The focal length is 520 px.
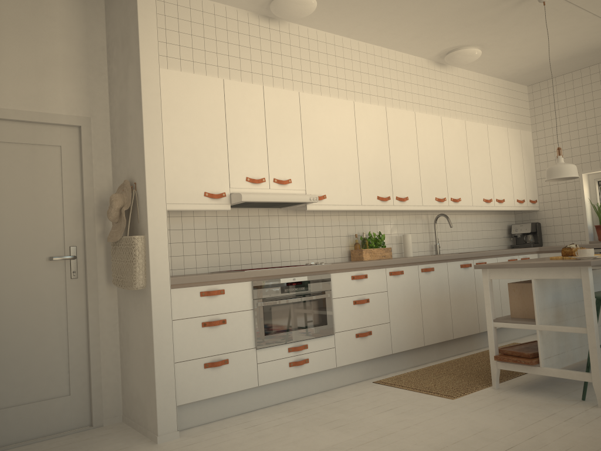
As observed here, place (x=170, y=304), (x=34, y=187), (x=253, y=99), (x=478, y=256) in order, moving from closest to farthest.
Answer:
(x=170, y=304), (x=34, y=187), (x=253, y=99), (x=478, y=256)

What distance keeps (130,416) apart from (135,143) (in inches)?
68.1

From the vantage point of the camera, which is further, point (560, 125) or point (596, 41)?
point (560, 125)

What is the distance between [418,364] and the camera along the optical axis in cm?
448

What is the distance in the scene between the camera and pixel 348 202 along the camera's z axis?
440cm

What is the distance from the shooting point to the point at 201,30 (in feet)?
12.2

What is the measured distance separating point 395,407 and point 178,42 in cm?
284

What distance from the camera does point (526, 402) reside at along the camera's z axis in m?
3.26

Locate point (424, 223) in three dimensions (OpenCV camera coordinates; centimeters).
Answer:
(131, 2, 548)

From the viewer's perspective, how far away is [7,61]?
3234 mm

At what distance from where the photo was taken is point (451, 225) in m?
5.29

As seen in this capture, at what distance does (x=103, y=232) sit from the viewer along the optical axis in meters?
3.48

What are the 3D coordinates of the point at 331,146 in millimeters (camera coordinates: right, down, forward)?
(257, -627, 4342)

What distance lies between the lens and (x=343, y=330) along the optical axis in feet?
12.9

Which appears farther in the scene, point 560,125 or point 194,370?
point 560,125

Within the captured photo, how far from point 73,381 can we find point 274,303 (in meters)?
1.37

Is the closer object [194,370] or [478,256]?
[194,370]

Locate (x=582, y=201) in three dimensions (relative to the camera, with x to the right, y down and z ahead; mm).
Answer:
(3184, -232, 5877)

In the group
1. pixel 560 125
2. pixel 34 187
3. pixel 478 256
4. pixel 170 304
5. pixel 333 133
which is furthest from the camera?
pixel 560 125

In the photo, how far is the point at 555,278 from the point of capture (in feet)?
10.7

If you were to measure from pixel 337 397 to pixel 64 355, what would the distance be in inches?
72.3

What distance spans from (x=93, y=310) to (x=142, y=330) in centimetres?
48

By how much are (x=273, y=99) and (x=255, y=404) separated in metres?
2.23
